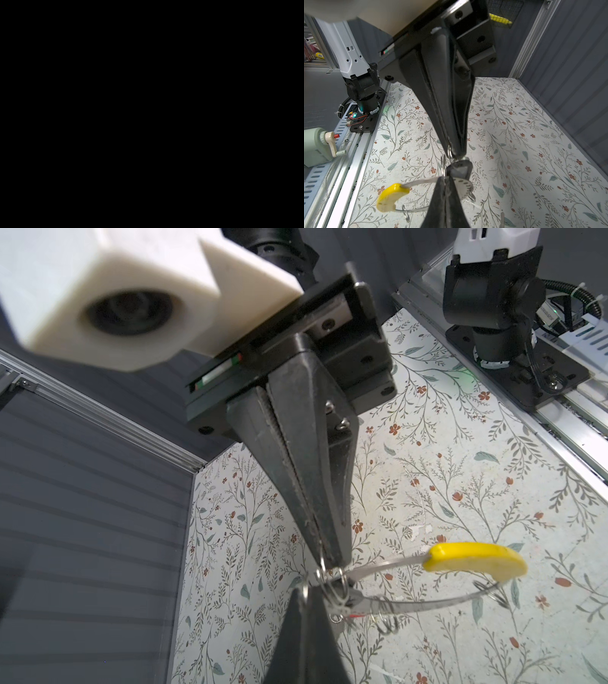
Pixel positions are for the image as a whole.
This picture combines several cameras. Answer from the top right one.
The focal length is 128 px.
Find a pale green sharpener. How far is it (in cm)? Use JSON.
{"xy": [307, 146], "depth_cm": 28.5}
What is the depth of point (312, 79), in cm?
56.5
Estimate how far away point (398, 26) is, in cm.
10.2
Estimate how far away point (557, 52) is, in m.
0.575
